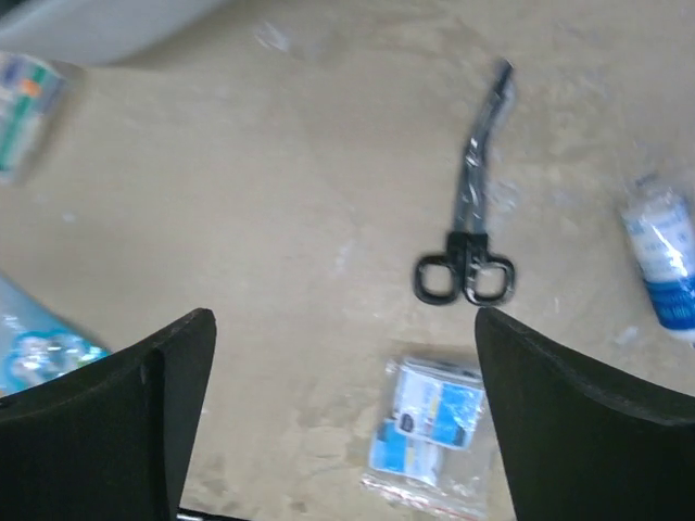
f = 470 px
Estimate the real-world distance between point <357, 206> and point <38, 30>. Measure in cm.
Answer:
around 18.0 centimetres
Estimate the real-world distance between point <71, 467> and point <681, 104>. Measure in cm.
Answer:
around 31.6 centimetres
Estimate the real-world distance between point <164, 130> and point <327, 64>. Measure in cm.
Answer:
around 10.9 centimetres
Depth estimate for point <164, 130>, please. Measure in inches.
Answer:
around 11.6 inches
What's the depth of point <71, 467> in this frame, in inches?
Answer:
around 2.8 inches
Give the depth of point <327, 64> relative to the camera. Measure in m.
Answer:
around 0.273 metres
